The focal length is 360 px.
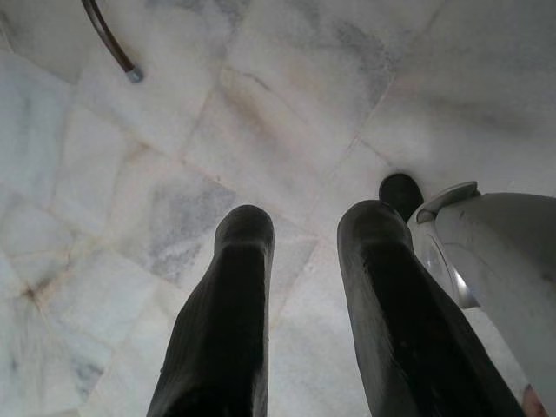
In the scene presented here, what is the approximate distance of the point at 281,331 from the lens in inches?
26.74

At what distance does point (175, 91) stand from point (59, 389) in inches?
29.76

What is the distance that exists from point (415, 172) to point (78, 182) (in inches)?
25.88

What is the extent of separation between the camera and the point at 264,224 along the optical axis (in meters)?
0.099

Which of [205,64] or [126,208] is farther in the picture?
[126,208]

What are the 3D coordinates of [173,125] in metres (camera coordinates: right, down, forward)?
(-0.200, -0.153, 0.658)

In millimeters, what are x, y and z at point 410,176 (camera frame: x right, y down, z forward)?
(213, -51, 580)

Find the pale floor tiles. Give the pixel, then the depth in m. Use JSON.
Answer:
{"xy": [104, 155], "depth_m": 0.704}

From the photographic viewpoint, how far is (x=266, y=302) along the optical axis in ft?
0.275

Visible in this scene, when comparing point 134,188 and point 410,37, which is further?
point 134,188

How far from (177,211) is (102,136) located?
0.701ft

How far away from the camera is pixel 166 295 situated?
725 millimetres

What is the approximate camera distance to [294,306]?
0.664 meters

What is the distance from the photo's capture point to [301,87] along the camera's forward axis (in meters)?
0.596

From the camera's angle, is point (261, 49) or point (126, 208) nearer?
point (261, 49)

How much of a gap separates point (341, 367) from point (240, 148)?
1.472 ft

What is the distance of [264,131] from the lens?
0.620 meters

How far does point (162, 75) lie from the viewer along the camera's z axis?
65.0 centimetres
